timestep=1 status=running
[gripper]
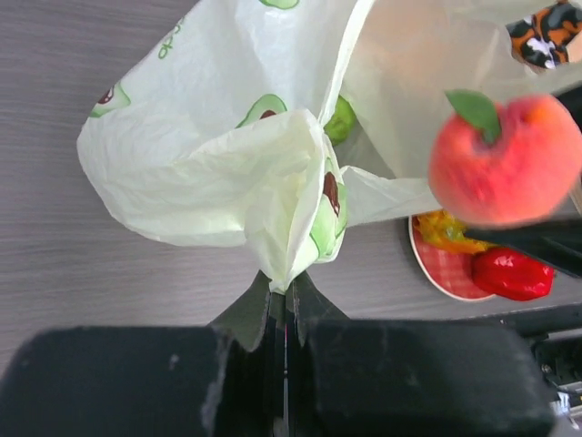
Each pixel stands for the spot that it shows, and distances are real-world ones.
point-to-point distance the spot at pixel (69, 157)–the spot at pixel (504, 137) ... 0.398m
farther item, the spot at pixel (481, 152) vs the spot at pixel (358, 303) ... the spot at pixel (358, 303)
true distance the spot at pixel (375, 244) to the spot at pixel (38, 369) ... 0.473m
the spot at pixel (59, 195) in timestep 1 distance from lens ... 0.372m
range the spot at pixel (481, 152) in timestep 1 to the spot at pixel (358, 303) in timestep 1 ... 0.327m
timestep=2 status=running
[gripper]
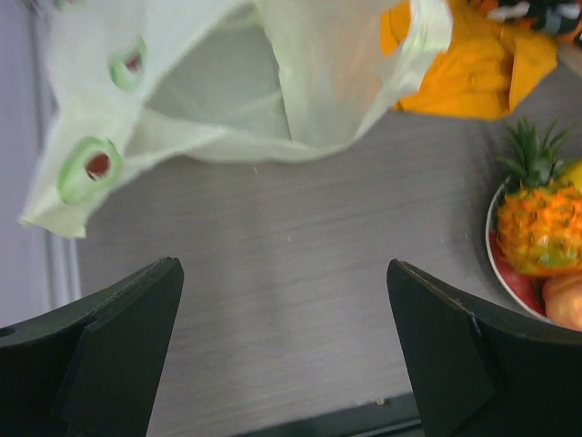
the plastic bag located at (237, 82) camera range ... 0.503m
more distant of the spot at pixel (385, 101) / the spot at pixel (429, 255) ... the spot at pixel (429, 255)
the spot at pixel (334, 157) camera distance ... 0.488m
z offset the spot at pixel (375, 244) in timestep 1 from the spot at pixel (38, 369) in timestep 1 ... 0.453m
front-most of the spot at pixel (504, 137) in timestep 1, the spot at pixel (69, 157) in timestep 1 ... the spot at pixel (504, 137) in timestep 1
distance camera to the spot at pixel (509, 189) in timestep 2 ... 0.439m
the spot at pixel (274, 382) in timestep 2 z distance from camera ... 0.429m
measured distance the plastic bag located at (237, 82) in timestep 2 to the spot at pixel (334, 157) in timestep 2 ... 0.174m
